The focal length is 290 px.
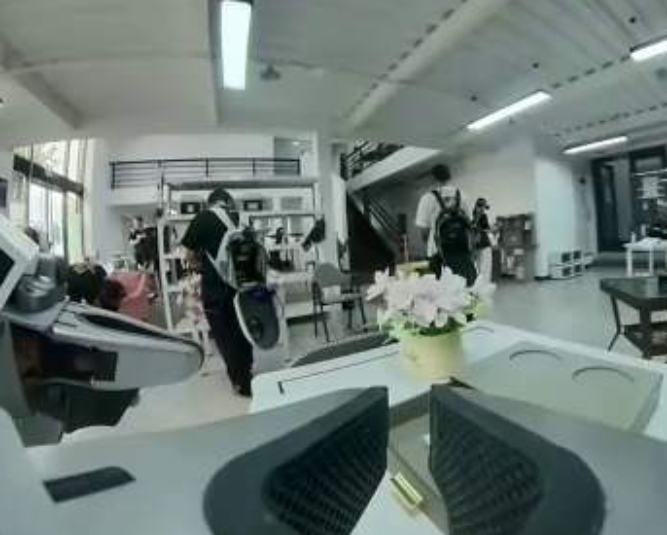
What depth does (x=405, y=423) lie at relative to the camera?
0.361m

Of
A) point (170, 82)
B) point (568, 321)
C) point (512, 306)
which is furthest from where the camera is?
point (512, 306)

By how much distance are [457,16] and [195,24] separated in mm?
2154

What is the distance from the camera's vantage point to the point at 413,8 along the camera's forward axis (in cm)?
180.1

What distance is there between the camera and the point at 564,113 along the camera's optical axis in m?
3.293

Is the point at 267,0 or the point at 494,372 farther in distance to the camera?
the point at 267,0

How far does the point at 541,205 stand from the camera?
162.28 inches

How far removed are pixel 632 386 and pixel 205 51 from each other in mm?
3423

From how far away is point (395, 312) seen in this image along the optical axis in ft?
1.539

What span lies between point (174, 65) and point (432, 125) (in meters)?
3.738

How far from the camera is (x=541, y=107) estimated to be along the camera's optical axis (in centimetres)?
319.3

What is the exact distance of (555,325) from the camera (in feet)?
8.146

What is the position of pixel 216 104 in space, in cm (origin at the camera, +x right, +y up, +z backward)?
(-149.3, 193.6, -330.2)

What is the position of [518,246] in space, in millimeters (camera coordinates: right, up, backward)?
(3203, 344, -4482)

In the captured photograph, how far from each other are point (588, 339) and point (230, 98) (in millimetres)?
4721

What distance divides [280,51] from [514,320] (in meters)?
3.736

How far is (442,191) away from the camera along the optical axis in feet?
7.488

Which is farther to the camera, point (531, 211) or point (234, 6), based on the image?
point (531, 211)

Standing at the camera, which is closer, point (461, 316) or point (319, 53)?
point (461, 316)

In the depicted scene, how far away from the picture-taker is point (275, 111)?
3.862m

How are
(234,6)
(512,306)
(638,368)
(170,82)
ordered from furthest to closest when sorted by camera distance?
(512,306) → (170,82) → (234,6) → (638,368)

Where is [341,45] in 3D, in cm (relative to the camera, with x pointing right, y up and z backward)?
(-1.4, 208.1, -238.3)

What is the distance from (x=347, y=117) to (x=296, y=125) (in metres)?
0.762
